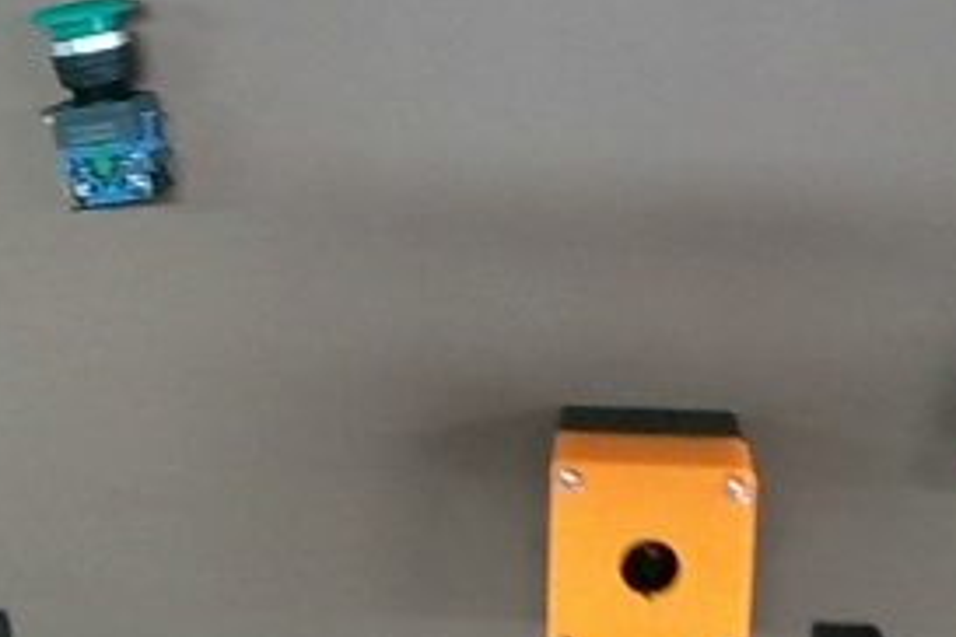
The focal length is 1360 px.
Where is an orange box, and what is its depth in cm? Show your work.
Position in the image: (656, 491)
Endpoints: (552, 537), (755, 543)
Span in pixels = sqrt((755 - 552)**2 + (543 - 537)**2) = 203 px
True span ~ 7.3 cm
Distance from the camera = focal length * true span / span in pixels = 1360 * 7.3 / 203 = 48.9 cm
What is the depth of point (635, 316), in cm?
53.7
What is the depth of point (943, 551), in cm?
54.4
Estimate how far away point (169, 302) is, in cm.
55.0
